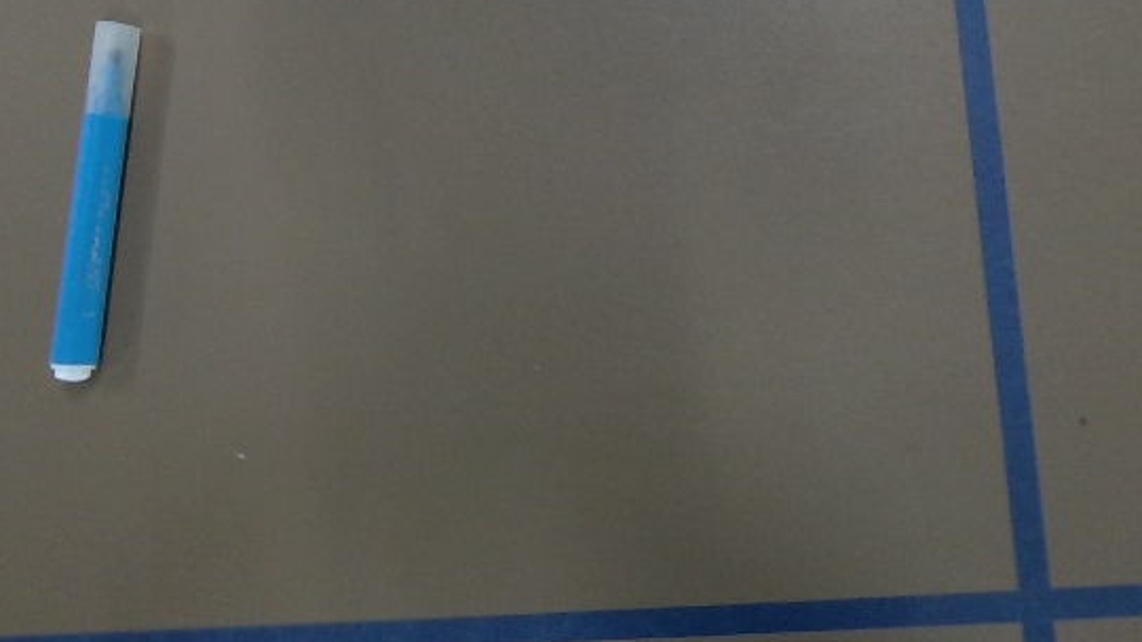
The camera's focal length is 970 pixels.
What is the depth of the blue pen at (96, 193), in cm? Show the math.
Real size ≈ 13.6 cm
Edge pixels: (72, 382), (119, 24)
Size in the image = √((119 - 72)² + (382 - 24)²) = 361 px
Depth = focal length × real size / size in the image = 970 × 13.6 / 361 = 36.5 cm
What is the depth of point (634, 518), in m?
0.337
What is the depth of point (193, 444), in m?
0.360
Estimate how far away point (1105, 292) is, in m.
0.324
